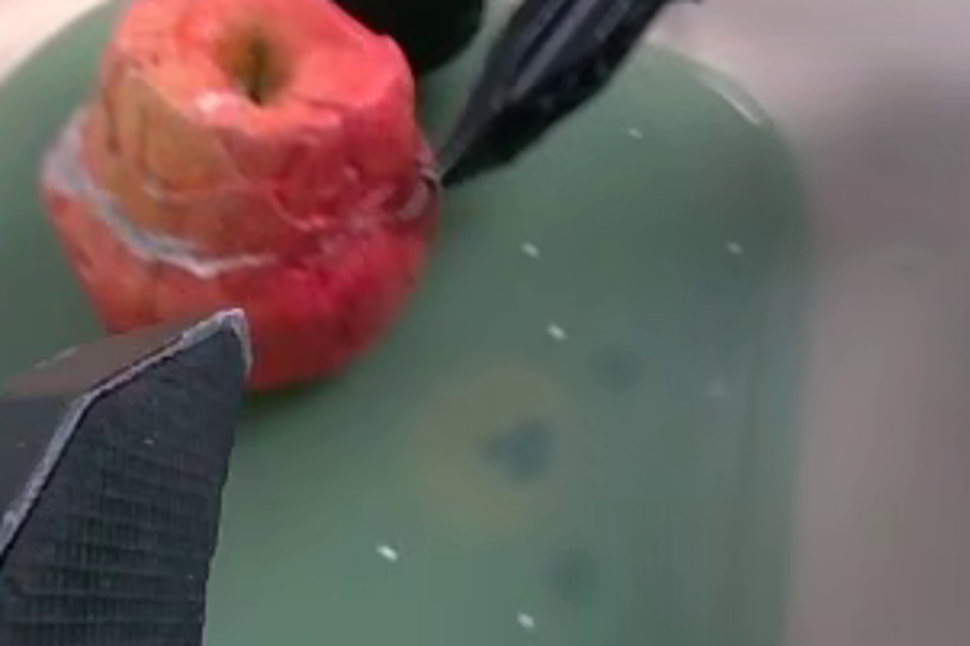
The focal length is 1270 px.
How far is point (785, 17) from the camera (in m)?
0.392
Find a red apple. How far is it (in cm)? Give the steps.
Position in the image: (242, 159)
Edges: (94, 96), (419, 271)
Size in pixels = sqrt((419 - 94)^2 + (271 - 96)^2) = 369 px
True size ≈ 6.7 cm
Distance = focal length * true size / size in pixels = 1270 * 6.7 / 369 = 23.1 cm
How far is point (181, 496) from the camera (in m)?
0.086
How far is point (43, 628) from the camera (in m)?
0.066
